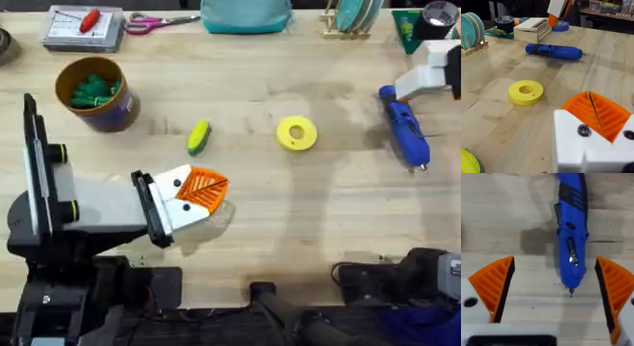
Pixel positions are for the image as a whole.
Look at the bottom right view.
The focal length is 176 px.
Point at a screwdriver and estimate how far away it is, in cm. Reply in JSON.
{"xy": [570, 236], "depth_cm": 29.7}
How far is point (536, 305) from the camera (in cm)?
37.2
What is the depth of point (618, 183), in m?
0.32
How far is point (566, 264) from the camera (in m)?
0.31
